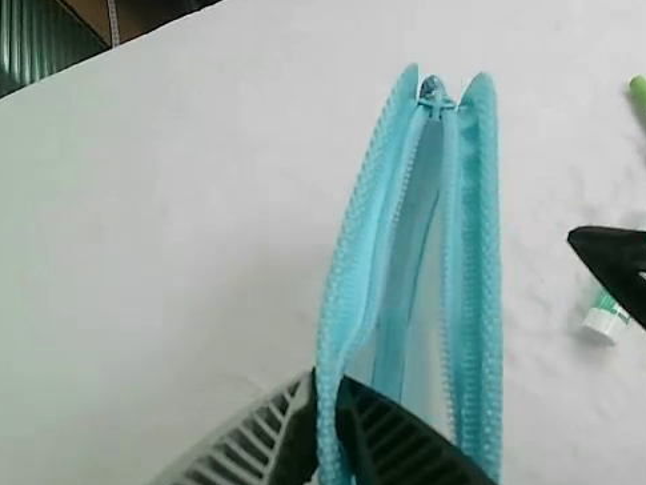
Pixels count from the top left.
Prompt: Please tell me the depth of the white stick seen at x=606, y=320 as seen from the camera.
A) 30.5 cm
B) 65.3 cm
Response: A) 30.5 cm

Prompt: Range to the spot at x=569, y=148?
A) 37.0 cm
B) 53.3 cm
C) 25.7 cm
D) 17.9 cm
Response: A) 37.0 cm

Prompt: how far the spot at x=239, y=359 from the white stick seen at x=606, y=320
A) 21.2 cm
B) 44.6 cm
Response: A) 21.2 cm

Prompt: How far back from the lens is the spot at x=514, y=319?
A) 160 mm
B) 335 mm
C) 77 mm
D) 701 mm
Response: B) 335 mm

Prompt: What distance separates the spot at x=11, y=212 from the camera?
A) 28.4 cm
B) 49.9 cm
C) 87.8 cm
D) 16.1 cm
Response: B) 49.9 cm

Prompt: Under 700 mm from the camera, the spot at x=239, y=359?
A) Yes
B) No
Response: A) Yes

